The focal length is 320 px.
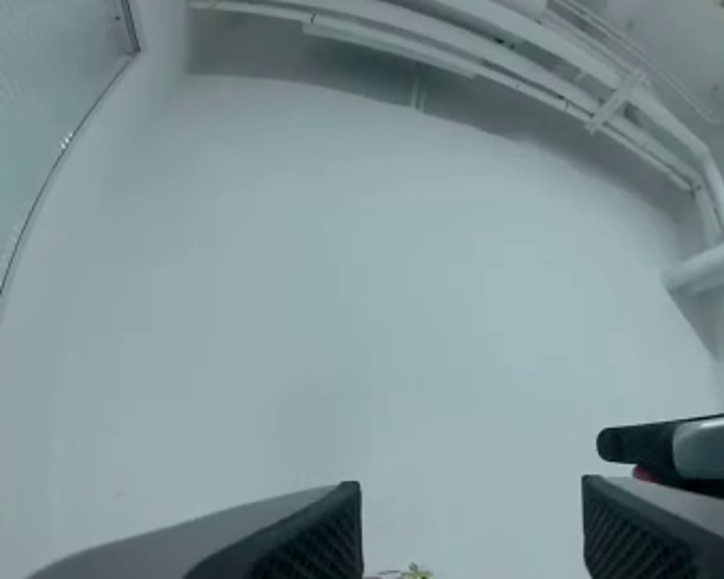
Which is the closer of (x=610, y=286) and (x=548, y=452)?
(x=548, y=452)

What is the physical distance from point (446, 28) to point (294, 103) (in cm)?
70.9

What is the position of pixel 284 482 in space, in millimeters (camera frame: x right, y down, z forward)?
(-252, 540, 862)

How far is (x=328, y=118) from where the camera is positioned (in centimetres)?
137.5

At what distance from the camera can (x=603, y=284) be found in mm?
1241

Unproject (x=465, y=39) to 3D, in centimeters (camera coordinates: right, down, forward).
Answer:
(36.0, -109.4, 117.3)

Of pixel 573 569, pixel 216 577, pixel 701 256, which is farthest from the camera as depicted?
pixel 701 256

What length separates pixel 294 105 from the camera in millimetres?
1384

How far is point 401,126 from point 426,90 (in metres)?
0.350

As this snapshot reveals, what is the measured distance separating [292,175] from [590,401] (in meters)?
1.481

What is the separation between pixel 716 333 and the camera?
118.1cm

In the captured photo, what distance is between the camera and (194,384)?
0.946m

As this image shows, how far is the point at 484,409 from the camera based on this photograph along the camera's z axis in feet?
3.218

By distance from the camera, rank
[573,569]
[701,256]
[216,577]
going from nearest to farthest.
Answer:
[216,577] < [573,569] < [701,256]

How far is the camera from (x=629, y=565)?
42 mm

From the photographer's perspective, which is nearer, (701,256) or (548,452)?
(548,452)

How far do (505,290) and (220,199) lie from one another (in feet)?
3.638

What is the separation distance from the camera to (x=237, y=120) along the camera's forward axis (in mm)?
1321

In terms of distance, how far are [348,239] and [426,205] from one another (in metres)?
0.352

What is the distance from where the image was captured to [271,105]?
53.91 inches

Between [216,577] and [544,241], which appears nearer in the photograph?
[216,577]

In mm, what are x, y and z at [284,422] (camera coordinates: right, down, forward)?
(-242, 381, 928)

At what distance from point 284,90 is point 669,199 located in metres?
2.499
